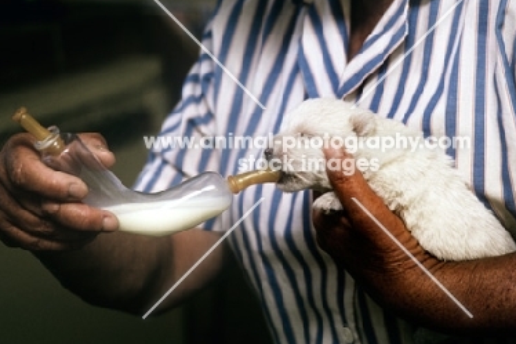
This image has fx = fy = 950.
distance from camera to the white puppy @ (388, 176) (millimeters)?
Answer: Approx. 761 mm
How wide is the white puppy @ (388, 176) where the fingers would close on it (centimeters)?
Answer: Approx. 8.4 cm
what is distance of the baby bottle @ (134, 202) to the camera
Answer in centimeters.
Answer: Approx. 70.3 cm
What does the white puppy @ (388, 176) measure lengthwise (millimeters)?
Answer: Approx. 206 mm
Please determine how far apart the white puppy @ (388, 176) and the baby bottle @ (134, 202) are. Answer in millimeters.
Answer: Approx. 202 mm
